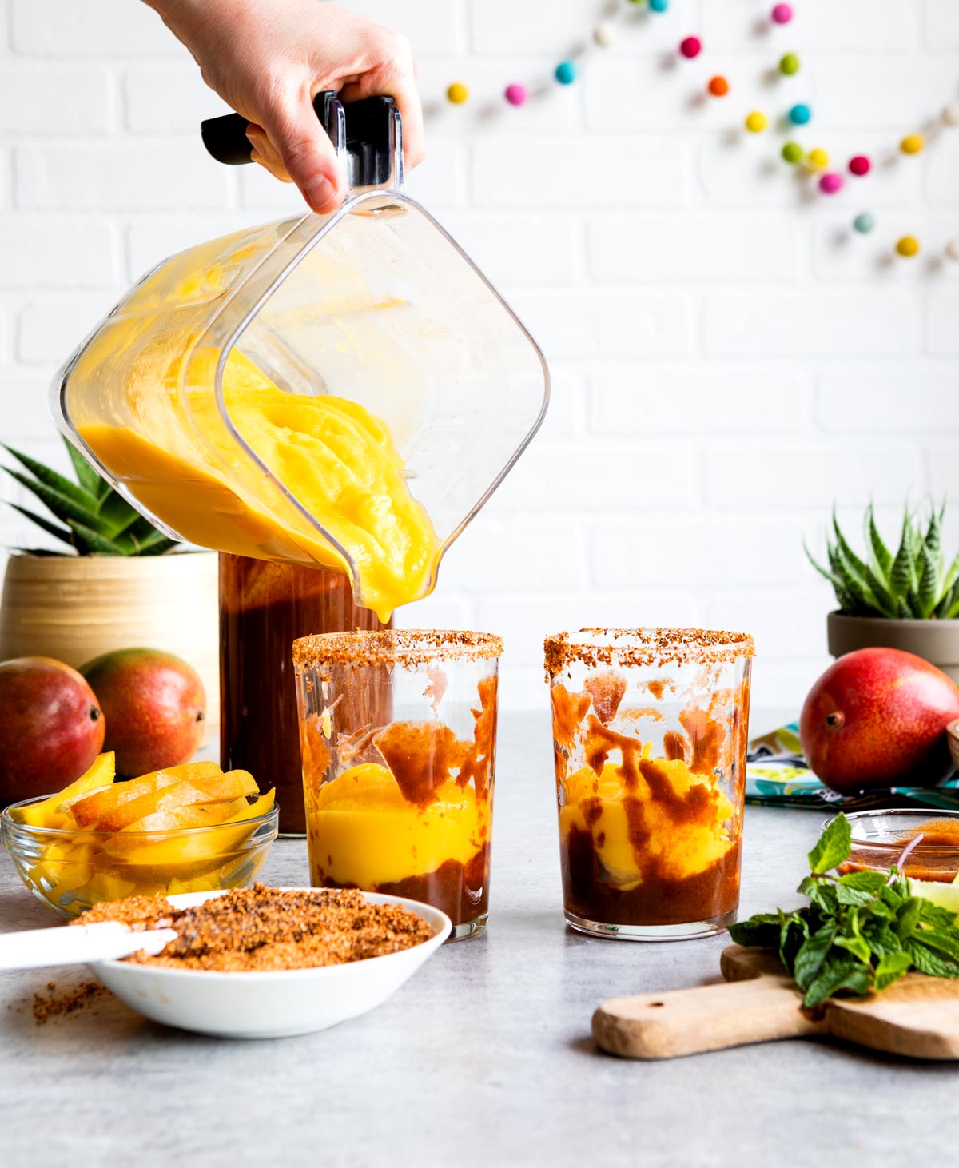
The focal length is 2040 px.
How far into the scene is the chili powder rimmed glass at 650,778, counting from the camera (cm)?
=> around 78.4 cm
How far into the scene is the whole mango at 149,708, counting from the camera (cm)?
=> around 105.6 cm
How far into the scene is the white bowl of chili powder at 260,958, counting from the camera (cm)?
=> around 68.1 cm
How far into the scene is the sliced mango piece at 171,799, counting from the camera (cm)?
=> around 79.9 cm
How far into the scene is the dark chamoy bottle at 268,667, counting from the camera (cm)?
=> around 96.8 cm
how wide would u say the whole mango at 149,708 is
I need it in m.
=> around 0.066 m
